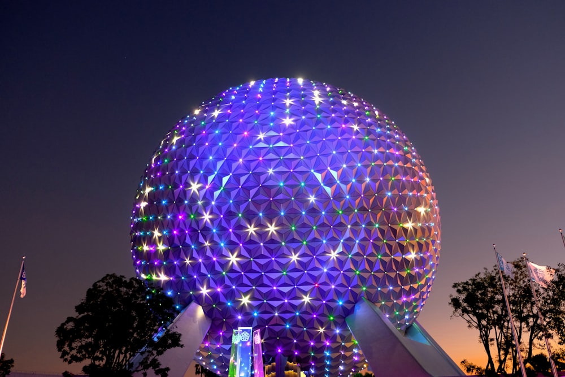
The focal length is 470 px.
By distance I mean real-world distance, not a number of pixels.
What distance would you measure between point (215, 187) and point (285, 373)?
33.5 feet

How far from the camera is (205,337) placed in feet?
80.3

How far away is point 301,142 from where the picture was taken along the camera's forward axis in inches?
934

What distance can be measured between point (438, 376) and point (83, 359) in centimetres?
1609

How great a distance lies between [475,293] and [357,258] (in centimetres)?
1604

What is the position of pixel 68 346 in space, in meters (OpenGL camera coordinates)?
(-9.69, -7.14, -21.06)

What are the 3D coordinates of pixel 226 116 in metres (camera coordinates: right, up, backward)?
(-3.09, 4.01, -25.81)

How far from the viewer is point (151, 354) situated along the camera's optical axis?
21.3 metres

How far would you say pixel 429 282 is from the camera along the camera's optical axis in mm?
26656

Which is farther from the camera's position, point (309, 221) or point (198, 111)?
point (198, 111)

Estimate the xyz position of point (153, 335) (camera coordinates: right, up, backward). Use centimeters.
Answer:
(-629, -719, -2277)

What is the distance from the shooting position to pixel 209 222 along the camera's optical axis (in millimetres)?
23000

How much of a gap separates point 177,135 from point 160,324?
1067 cm

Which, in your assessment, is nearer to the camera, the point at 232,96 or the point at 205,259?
the point at 205,259

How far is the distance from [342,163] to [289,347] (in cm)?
972

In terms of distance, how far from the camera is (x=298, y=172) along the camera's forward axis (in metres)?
22.9

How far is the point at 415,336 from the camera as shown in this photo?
27.5 metres

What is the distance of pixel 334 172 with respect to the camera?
2316 cm

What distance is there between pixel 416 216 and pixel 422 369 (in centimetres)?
813

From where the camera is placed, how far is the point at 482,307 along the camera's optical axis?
33656 mm
